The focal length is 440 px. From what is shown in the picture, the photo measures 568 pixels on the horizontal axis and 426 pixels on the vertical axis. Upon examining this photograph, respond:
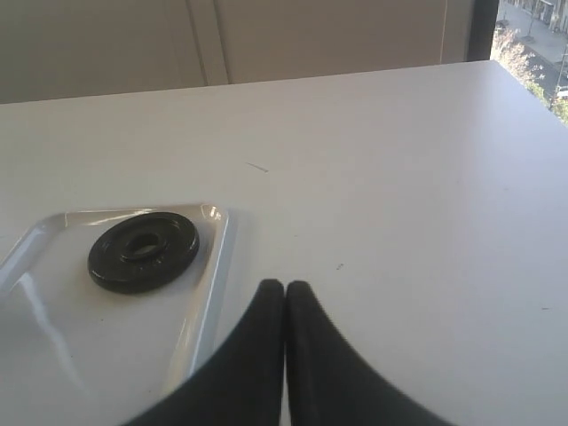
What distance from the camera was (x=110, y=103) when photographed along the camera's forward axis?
700 mm

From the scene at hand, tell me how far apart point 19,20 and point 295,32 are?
0.66m

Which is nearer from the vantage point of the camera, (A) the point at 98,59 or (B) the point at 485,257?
(B) the point at 485,257

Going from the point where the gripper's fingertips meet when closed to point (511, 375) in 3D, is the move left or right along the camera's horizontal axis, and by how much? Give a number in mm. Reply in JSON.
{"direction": "right", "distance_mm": 136}

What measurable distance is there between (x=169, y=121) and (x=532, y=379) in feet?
1.72

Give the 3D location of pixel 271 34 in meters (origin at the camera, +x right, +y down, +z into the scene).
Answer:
(-0.028, -0.379, 1.036)

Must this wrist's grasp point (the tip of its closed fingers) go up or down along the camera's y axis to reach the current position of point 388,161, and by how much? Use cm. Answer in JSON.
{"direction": "up", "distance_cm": 6.8}

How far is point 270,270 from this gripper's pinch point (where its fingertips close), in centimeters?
24.1

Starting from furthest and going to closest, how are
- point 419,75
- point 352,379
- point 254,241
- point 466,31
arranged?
1. point 466,31
2. point 419,75
3. point 254,241
4. point 352,379

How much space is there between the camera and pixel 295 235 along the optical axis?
0.39 meters

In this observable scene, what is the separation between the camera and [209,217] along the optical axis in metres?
0.42

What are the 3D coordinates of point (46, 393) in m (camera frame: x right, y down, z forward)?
(-0.153, 0.129, 0.286)

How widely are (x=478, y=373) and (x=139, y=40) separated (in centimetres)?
104.0

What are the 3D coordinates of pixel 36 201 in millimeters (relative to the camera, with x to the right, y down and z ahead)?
(-271, 8, 486)

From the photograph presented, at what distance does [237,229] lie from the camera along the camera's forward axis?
407mm

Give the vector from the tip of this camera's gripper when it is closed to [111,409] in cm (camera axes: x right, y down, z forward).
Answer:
(-10.5, 10.0, 15.1)

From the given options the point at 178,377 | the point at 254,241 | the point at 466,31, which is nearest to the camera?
the point at 178,377

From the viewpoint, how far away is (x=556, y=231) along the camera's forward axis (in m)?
0.36

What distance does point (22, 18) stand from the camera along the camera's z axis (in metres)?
1.05

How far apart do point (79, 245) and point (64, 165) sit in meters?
0.18

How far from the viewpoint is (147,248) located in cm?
38.5

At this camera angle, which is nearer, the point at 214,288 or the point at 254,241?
the point at 214,288

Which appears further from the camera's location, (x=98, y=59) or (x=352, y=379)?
(x=98, y=59)

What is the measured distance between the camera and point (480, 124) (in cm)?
52.4

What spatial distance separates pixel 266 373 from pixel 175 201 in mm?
400

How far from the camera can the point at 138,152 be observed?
55.7 centimetres

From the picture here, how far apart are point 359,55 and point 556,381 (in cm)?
91.4
